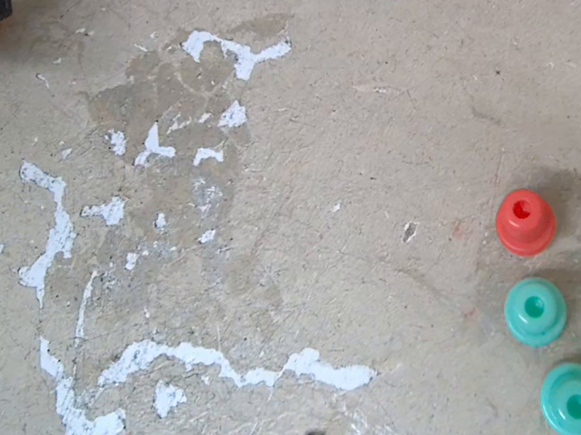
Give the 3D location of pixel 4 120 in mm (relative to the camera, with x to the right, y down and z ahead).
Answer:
(-149, -53, 363)

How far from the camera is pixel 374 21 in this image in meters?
0.29

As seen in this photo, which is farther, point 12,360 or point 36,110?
point 36,110

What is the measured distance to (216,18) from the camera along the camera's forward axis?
327mm

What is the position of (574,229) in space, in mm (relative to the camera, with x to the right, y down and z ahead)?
(126, 7, 232)

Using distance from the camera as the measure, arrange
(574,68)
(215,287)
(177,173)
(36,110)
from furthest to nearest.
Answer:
(36,110) > (177,173) > (215,287) > (574,68)

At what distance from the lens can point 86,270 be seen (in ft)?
1.06

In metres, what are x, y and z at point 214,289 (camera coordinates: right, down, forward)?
(-0.031, 0.030, 0.294)

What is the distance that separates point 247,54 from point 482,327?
182mm

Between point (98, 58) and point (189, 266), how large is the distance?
0.424 ft

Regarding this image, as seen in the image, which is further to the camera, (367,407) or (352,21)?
(352,21)

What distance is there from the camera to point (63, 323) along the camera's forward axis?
1.051 feet

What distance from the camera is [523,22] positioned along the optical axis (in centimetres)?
25.9

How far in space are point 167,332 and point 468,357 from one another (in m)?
0.14

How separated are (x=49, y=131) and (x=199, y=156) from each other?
3.52 inches

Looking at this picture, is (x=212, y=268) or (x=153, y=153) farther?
(x=153, y=153)

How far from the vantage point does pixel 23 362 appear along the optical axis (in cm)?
32.4

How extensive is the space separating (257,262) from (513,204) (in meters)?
0.13

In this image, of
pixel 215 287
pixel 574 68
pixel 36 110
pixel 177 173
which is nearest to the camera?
pixel 574 68

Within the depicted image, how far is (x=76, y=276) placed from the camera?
0.32m

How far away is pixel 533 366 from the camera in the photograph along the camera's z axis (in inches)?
9.04

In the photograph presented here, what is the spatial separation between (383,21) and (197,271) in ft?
0.49

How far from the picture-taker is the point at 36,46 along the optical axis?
1.205ft
